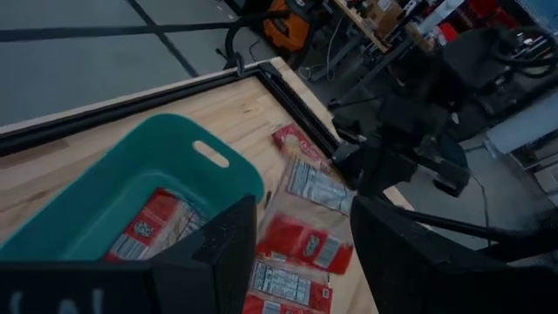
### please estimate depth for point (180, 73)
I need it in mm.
1881

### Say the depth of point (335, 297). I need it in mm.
532

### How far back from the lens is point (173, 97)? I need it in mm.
542

